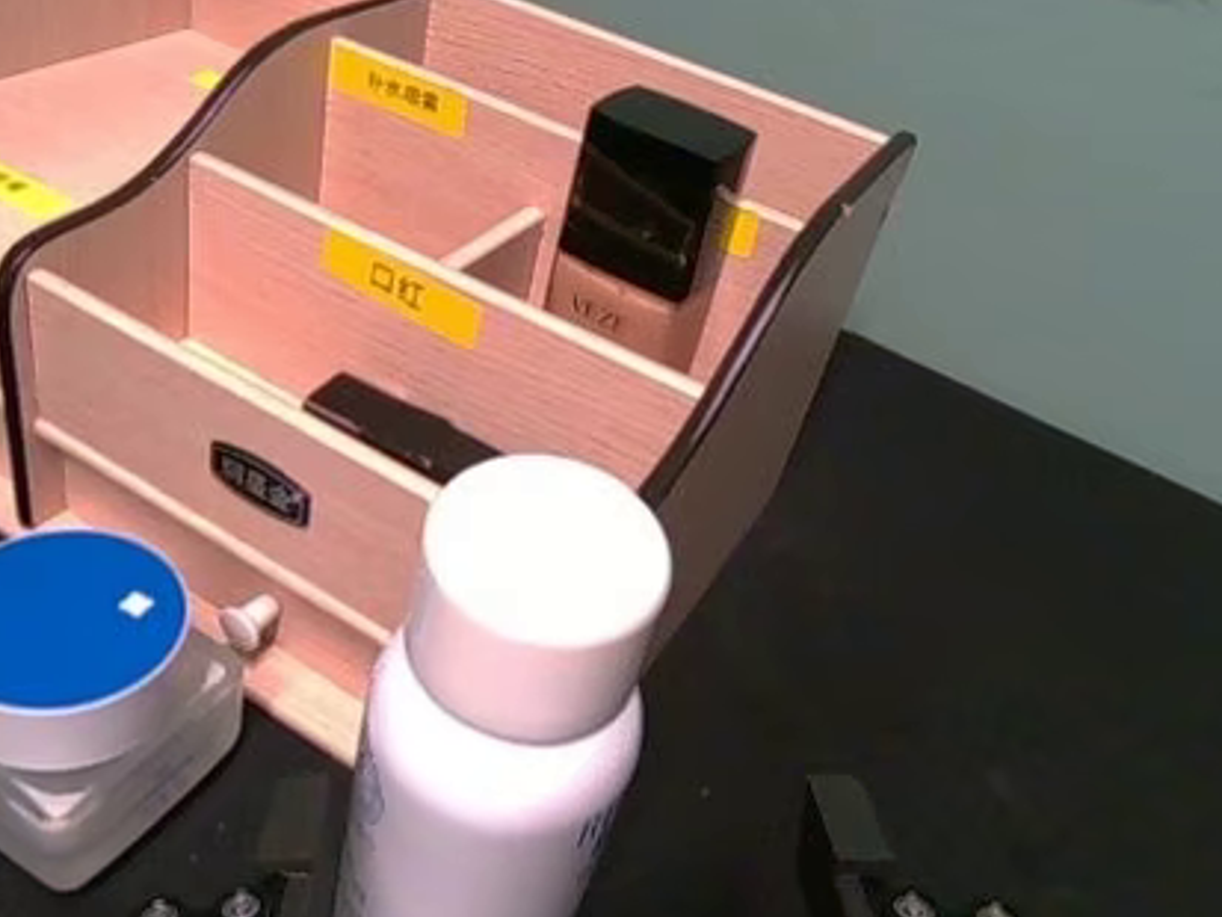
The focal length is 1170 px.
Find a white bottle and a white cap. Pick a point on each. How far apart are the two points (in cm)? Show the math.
White bottle: at (498, 755), depth: about 16.2 cm
White cap: at (542, 584), depth: about 15.4 cm
Offset across the image: about 2.6 cm
Depth offset = 16.2 - 15.4 = 0.8 cm
Straight-line distance = sqrt(offset across the image^2 + depth offset^2) = sqrt(2.6^2 + 0.8^2) = 2.7 cm
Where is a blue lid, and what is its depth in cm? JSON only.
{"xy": [51, 619], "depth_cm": 24.8}
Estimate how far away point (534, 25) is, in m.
0.371
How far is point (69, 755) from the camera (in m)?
0.237
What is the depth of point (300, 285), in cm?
31.7
